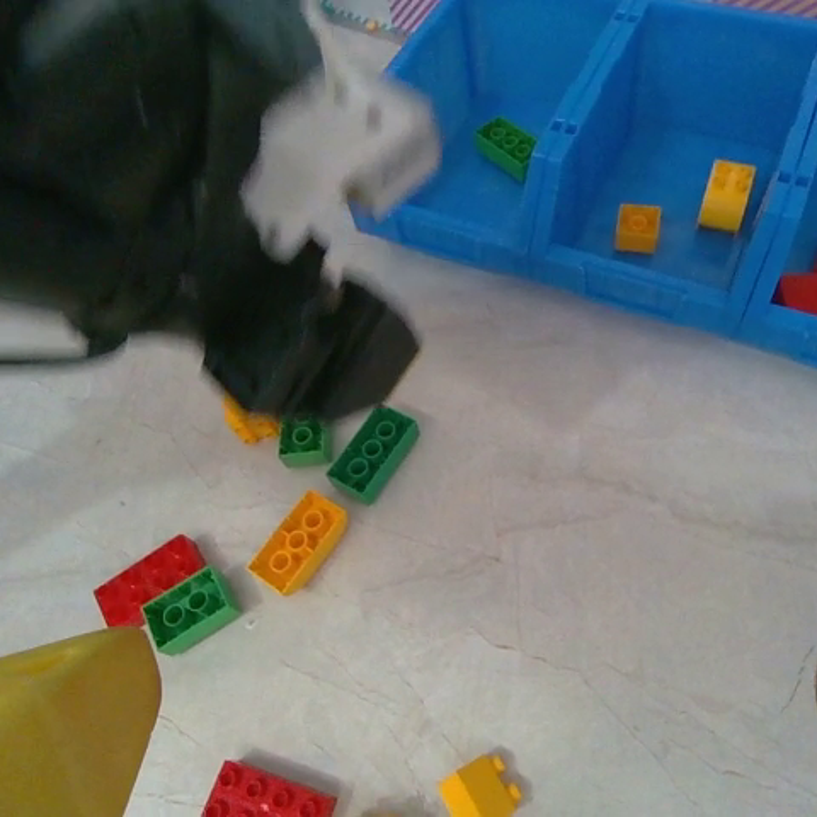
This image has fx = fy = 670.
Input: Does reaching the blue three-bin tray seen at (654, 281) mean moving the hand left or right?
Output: right
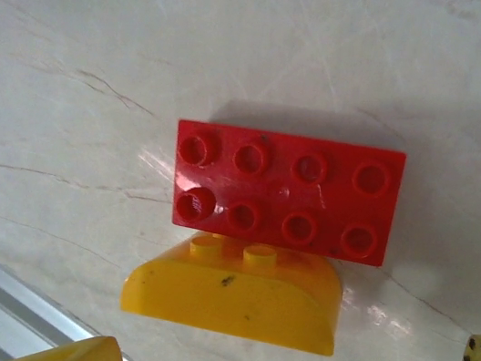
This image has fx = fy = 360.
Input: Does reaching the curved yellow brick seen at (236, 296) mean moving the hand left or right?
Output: left
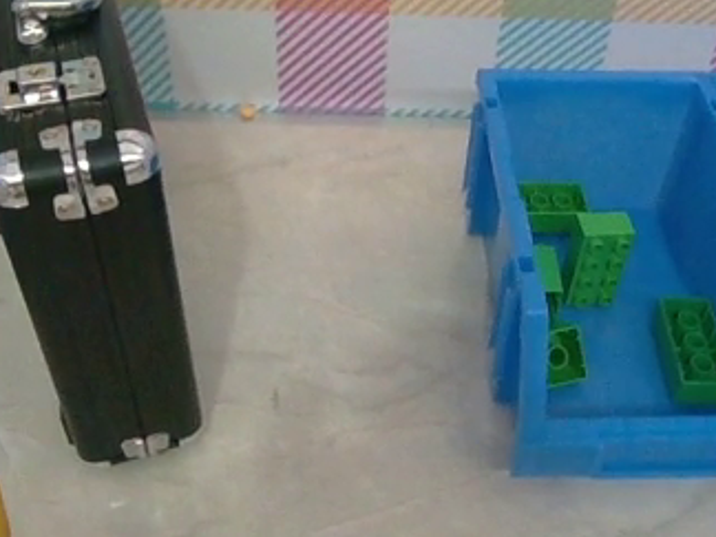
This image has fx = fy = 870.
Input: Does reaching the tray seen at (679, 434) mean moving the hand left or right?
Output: right
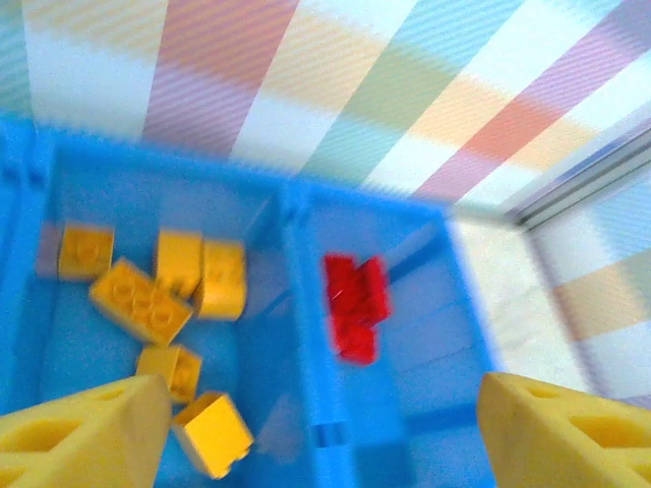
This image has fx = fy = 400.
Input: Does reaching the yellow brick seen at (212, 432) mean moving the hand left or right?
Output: left
